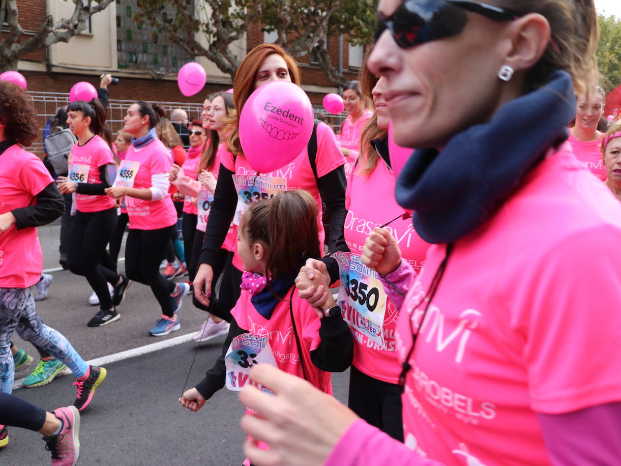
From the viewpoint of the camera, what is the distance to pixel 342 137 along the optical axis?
856cm

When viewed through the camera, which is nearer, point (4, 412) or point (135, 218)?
point (4, 412)

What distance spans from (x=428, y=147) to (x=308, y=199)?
168 centimetres

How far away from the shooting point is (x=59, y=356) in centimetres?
381

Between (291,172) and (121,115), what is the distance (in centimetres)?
1239

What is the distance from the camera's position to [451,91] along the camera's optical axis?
829mm

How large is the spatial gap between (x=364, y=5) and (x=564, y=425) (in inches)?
799

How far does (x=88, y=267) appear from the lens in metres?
5.47

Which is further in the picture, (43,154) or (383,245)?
(43,154)

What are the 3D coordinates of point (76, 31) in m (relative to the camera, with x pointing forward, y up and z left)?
(12.93, 4.45, 5.17)

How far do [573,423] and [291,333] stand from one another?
5.95 ft

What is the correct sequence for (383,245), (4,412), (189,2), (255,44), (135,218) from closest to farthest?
(383,245) < (4,412) < (135,218) < (189,2) < (255,44)

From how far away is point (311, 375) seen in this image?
2.41 metres

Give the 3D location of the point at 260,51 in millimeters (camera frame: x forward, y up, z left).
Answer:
(3109, 969, 269)

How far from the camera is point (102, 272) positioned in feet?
19.6

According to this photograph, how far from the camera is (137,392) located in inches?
165

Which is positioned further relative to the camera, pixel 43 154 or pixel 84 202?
pixel 43 154

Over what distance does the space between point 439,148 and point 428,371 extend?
0.35m

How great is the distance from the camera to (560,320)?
0.65 meters

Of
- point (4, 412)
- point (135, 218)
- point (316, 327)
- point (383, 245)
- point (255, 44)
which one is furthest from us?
point (255, 44)

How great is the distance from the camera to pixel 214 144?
17.3 feet

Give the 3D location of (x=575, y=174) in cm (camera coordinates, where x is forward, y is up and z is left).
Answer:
(77, 8, -35)

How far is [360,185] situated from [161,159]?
384 centimetres
